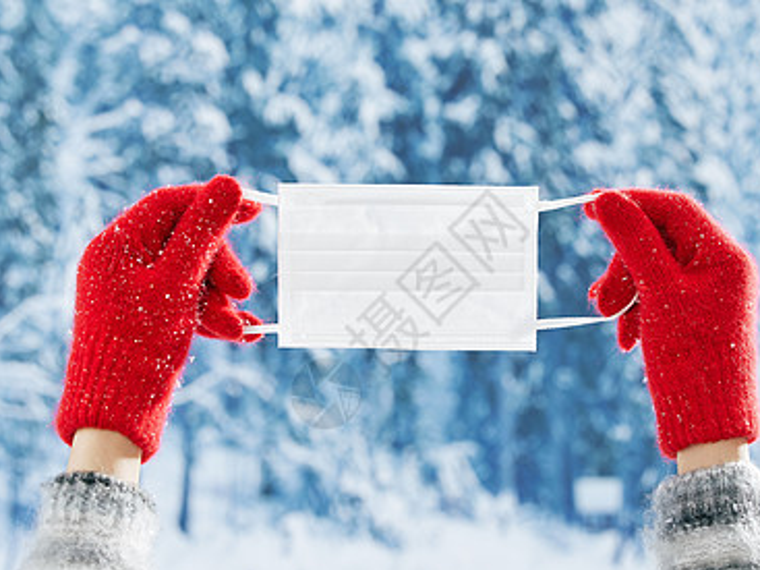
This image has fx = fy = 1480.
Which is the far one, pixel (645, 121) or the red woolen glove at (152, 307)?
pixel (645, 121)
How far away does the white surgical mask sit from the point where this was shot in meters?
1.04
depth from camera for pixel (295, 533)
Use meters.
1.22
